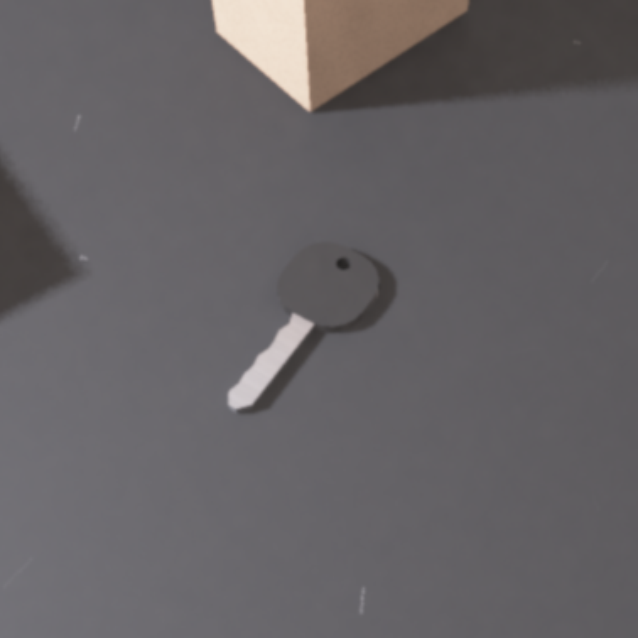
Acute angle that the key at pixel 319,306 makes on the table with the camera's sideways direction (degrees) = 56°
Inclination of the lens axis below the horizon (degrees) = 58°
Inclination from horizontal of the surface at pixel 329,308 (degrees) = 0°
